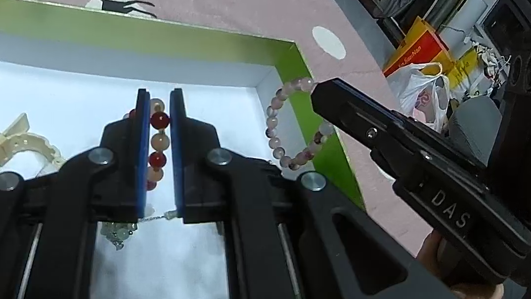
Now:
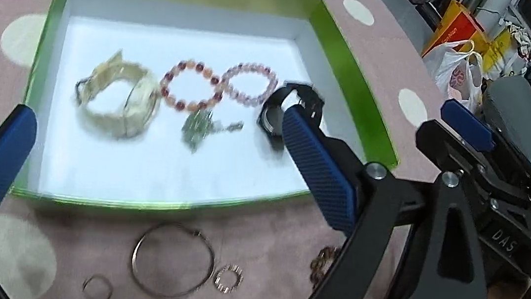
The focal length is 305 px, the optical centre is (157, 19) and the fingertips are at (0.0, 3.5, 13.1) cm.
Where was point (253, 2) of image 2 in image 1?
[206, 46]
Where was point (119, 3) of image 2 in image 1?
[29, 45]
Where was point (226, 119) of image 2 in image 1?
[162, 205]
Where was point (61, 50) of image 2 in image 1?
out of view
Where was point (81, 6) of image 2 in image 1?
out of view
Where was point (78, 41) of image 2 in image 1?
out of view
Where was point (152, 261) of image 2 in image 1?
out of view
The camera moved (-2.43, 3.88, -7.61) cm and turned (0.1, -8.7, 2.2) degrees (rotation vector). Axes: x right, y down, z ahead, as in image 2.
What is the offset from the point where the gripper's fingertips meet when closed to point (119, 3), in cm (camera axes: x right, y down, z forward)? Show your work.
Match in image 1: (29, 45)
Lens distortion: small
Corrected for the turn = (29, 45) rotated by (-0.1, 8.7, -2.2) degrees = (82, 48)
Shift in y = 48 - 3 = 45 px
Pixels from centre = 48 - 19 = 29 px
Depth = (focal length * move down - pixels from centre * move ahead) / shift = (305 * 3.88 - 29 * (-7.61)) / 45 = (1183.4 - (-220.69)) / 45 = 1404.09 / 45 = 31.2 cm
Right of the camera = (x - centre x) * depth / focal length = (119 - 157) * 31.2 / 305 = -3.9 cm
Down from the camera = (y - centre y) * depth / focal length = (3 - 19) * 31.2 / 305 = -1.6 cm
Offset = (right, down, depth) - fingertips = (-3.9, -1.6, 31.2) - (0.0, 3.5, 13.1) = (-3.9, -5.1, 18.1) cm
Would closing now pinch that exact spot? no
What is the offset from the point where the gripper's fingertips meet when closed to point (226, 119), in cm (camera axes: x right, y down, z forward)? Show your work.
Match in image 1: (162, 205)
Lens distortion: too large to triangulate
Estimated depth: about 26.0 cm
Right of the camera: about 6.2 cm
Down from the camera: about 9.0 cm
Offset = (right, down, depth) - fingertips = (6.2, 9.0, 26.0) - (0.0, 3.5, 13.1) = (6.2, 5.5, 12.9) cm
Would closing now pinch that exact spot? no
